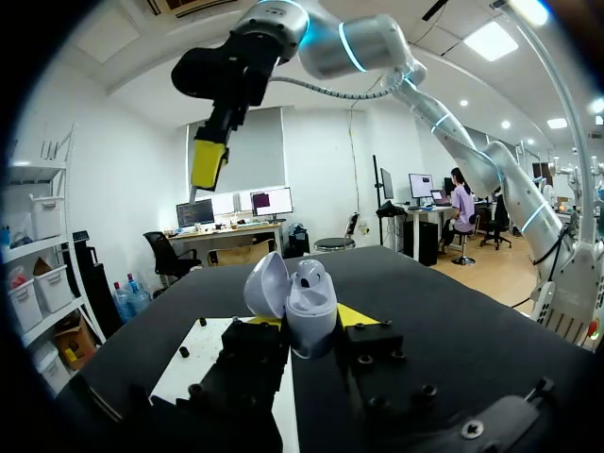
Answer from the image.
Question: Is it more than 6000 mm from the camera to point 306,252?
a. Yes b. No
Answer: b

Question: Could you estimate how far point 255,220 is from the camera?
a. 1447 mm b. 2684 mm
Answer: b

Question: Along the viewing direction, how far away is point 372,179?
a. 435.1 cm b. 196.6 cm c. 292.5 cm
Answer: c

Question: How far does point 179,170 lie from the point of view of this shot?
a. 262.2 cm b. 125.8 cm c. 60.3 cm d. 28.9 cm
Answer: a

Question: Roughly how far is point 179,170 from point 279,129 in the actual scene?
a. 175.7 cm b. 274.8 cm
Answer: a

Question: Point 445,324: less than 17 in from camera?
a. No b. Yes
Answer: b

